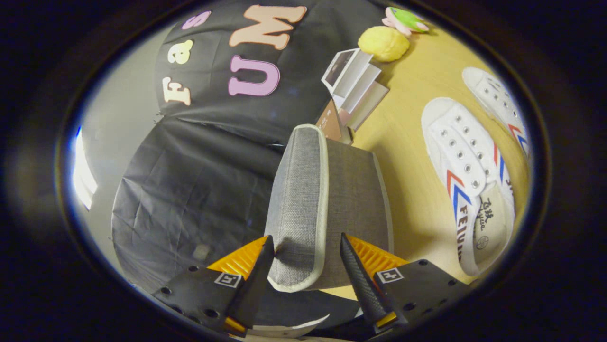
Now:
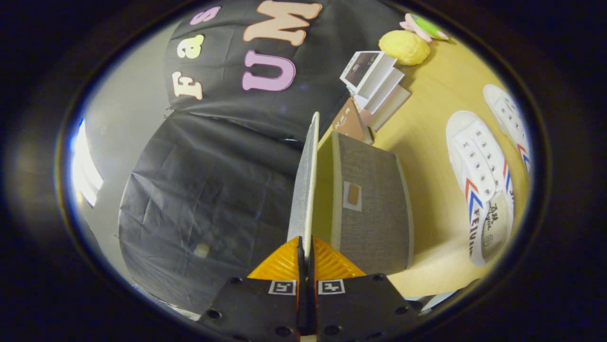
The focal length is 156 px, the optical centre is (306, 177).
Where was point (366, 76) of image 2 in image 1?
[342, 74]
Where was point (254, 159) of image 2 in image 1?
[241, 164]
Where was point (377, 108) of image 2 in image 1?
[354, 106]
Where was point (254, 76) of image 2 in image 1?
[240, 81]
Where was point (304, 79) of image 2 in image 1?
[290, 83]
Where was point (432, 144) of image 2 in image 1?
[411, 139]
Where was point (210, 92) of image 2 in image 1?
[198, 98]
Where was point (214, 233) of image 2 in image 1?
[201, 238]
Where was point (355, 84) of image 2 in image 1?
[332, 84]
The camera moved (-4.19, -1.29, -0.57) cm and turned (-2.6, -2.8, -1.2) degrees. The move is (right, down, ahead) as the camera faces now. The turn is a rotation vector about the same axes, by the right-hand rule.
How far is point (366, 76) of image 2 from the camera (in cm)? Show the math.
Match in image 1: (342, 74)
Lens distortion: too large to triangulate
Depth ~ 29.1 cm
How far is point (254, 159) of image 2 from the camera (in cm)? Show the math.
Match in image 1: (241, 164)
Lens distortion: small
With the camera's turn undone = (241, 164) rotated by (2.6, 2.8, 1.2) degrees = (250, 156)
Disparity in x = 250 - 254 = -4 px, too small to triangulate
Depth ~ 99.5 cm
